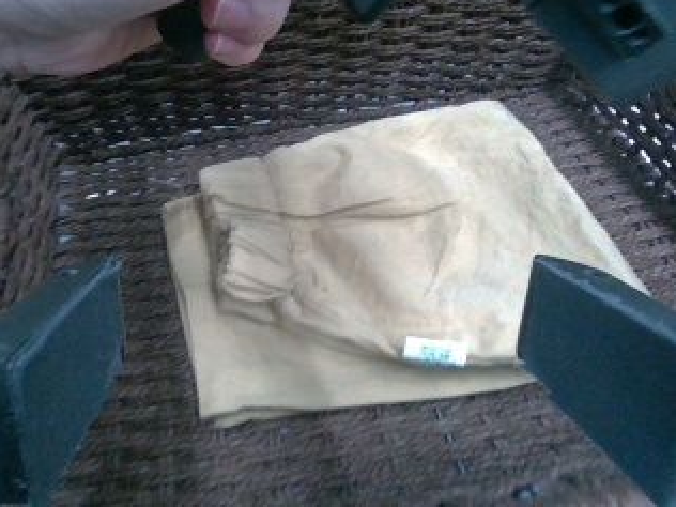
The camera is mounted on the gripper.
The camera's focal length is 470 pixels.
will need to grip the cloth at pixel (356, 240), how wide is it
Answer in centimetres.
22.1 centimetres
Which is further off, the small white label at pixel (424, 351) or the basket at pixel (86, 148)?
the basket
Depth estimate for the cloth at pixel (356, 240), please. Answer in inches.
9.7 inches
